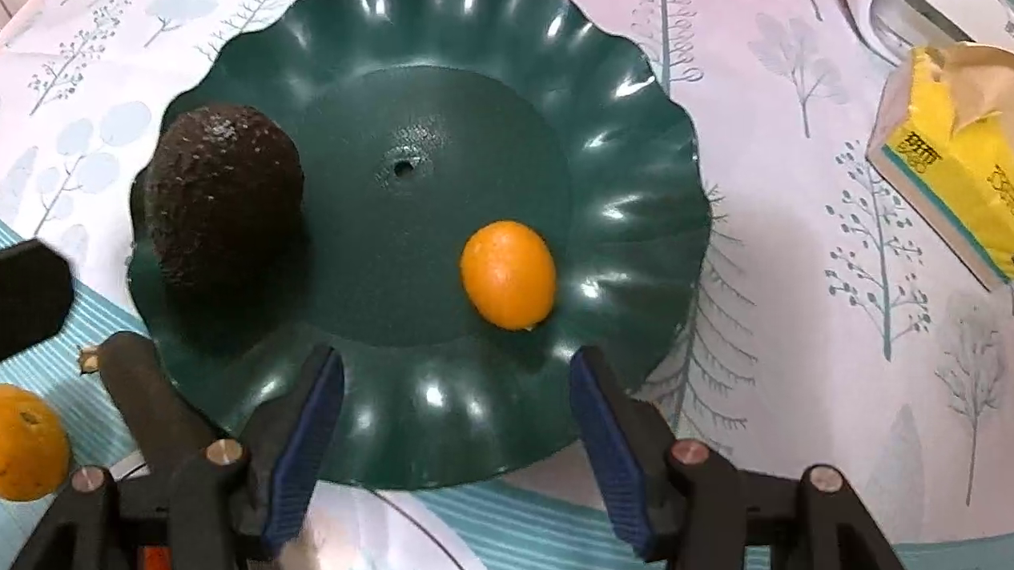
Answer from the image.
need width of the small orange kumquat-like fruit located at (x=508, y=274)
About 0.032 metres.
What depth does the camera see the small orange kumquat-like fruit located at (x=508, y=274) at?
About 0.157 metres.
